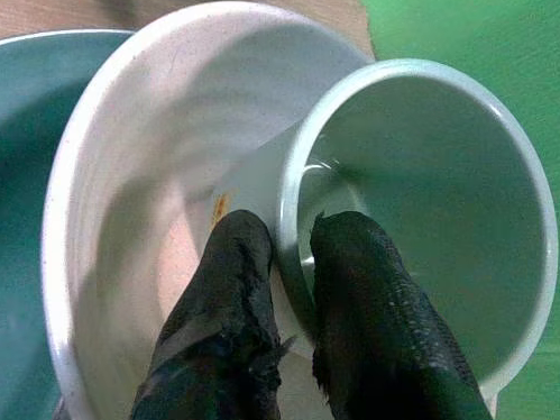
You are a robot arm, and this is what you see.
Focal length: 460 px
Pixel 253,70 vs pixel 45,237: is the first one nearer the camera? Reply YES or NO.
NO
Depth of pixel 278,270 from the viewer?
3.6 inches or so.
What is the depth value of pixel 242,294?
2.7 inches from the camera.
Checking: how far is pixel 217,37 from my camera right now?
The depth is 4.2 inches.
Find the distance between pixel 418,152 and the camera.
It's 5.3 inches away.
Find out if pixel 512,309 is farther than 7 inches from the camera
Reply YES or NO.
NO
